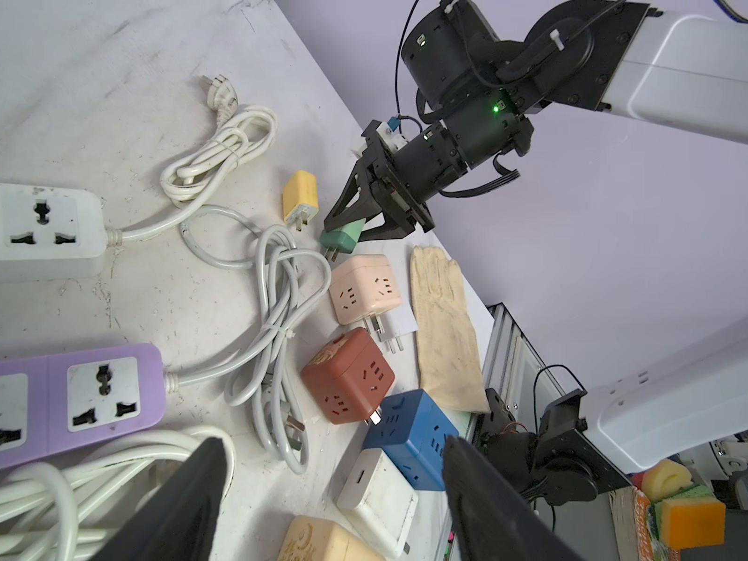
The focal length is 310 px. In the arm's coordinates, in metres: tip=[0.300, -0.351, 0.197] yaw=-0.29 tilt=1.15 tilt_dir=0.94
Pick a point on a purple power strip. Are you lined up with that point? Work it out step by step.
Purple power strip: at (14, 433)
Going straight down, the gripper lands at: (187, 476)
Gap right in the picture: about -0.092 m
Gap up in the picture: about 0.013 m
Picture right, in the arm's axes = (cos(yaw), sin(yaw)) = (cos(-0.29), sin(-0.29)) = (0.958, -0.286)
Picture up, in the arm's axes = (-sin(yaw), cos(yaw)) = (0.286, 0.958)
Move = gap right * picture right + gap up * picture up = -0.092 * (0.958, -0.286) + 0.013 * (0.286, 0.958) = (-0.084, 0.039) m
Goal = tip + move = (0.300, -0.351) + (-0.084, 0.039) = (0.216, -0.312) m
Length of the move = sqrt((-0.084)^2 + 0.039^2) = 0.093 m
Lined up (within 0.02 m)? 0.093 >= 0.02, so no
